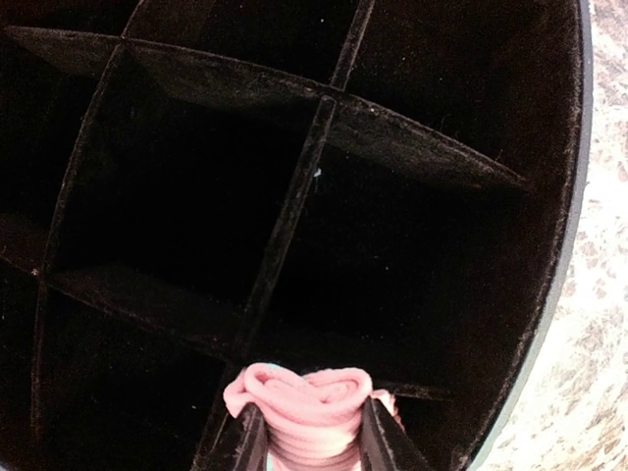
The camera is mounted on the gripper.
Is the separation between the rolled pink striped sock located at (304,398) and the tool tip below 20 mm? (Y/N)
Y

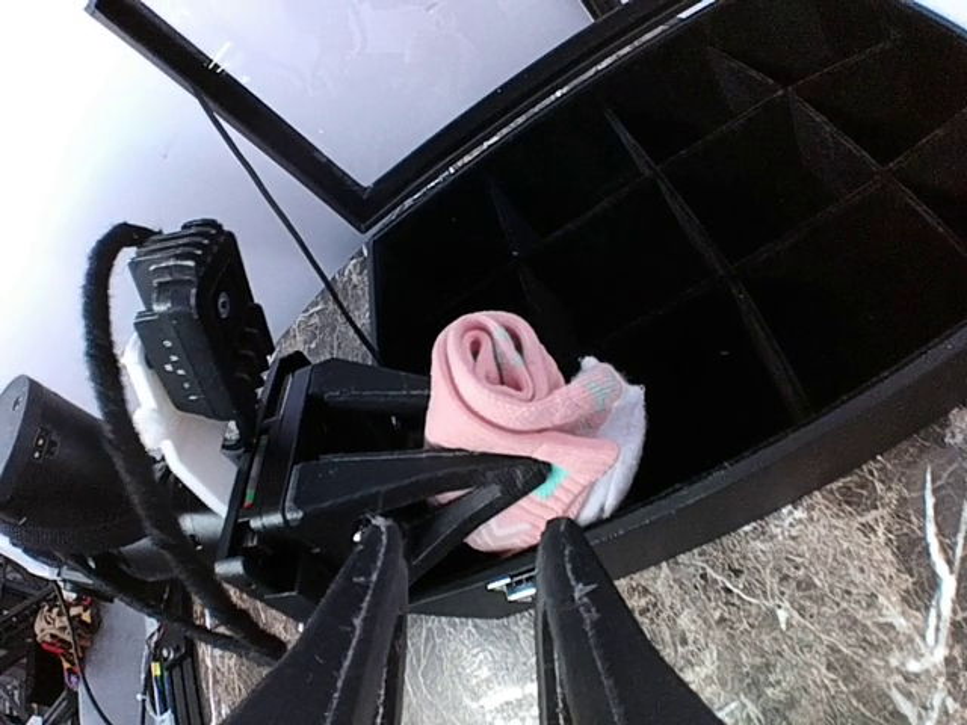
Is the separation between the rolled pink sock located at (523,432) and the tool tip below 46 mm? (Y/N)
N

